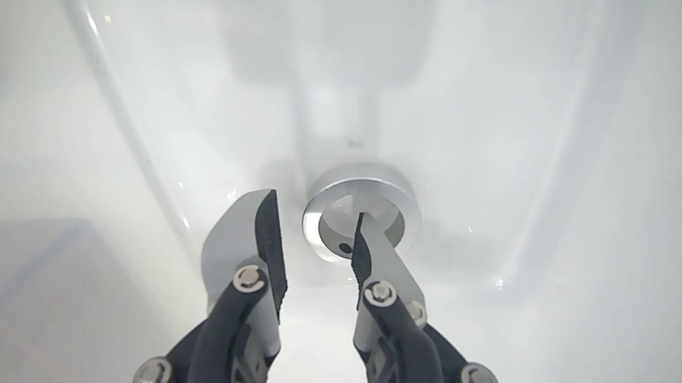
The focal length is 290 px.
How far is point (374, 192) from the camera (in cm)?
12.0
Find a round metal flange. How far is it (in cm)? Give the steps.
Position in the image: (349, 190)
Opposite edges: (303, 218), (416, 203)
Span in pixels = sqrt((416 - 303)^2 + (218 - 203)^2) = 114 px
True span ≈ 4.9 cm
Distance from the camera = focal length * true span / span in pixels = 290 * 4.9 / 114 = 12.5 cm
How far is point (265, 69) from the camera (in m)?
0.104
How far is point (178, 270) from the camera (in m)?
0.176
